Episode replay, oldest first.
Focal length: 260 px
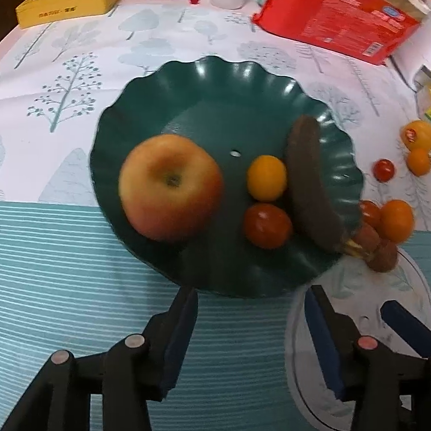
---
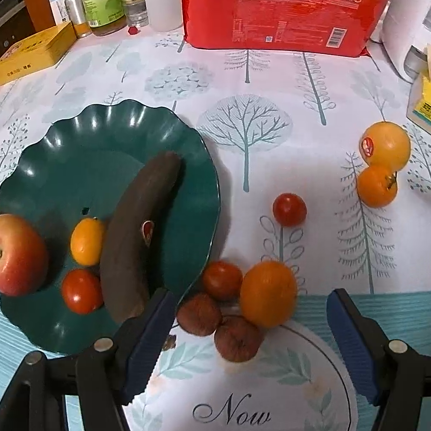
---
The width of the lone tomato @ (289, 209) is 2.8cm.
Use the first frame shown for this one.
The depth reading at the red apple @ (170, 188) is 14.5cm.
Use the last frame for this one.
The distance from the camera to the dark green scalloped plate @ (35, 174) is 21.0cm.
